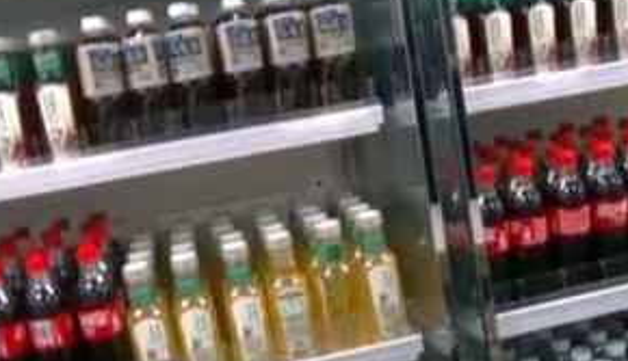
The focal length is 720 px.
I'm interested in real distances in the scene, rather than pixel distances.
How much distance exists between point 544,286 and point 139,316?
2.115 ft

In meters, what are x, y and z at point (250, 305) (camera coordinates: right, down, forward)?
(-0.097, 0.189, 1.068)

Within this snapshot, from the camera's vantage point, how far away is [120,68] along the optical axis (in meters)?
1.039

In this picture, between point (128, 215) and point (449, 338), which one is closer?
point (449, 338)

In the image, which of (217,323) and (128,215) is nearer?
(217,323)

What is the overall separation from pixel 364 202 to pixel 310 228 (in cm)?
16.9

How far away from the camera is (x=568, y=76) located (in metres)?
1.159

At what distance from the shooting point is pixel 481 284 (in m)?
1.025

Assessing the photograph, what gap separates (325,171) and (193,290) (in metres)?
0.419

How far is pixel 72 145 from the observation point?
1027 mm

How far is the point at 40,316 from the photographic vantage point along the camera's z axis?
1011mm

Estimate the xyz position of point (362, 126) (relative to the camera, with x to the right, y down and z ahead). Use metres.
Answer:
(0.073, -0.081, 1.097)

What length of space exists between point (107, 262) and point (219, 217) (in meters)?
0.272

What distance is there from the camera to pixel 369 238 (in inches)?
43.80

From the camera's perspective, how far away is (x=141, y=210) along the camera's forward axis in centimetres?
132.4

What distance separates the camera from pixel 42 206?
4.243 ft

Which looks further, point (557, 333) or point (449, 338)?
point (557, 333)

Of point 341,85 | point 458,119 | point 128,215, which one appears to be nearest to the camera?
point 458,119

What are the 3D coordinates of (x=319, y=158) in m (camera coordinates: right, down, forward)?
(0.009, -0.040, 1.375)

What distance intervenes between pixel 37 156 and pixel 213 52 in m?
0.302

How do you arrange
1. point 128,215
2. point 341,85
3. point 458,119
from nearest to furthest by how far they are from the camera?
point 458,119 → point 341,85 → point 128,215

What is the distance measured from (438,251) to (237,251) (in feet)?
0.973

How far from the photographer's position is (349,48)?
1.105 metres
